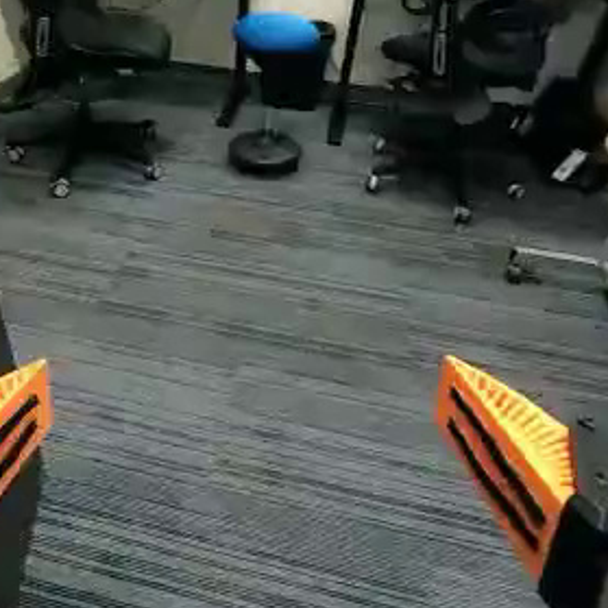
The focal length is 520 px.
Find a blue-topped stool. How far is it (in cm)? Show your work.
Position in the image: (290, 46)
Edges: (249, 173), (289, 13)
Span in pixels = sqrt((289 - 249)^2 + (173 - 13)^2) = 165 px
True span ≈ 61.7 cm
Distance = focal length * true span / span in pixels = 520 * 61.7 / 165 = 194.4 cm
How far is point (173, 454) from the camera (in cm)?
116.1
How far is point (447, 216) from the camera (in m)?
2.009
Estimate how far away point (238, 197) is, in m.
2.030
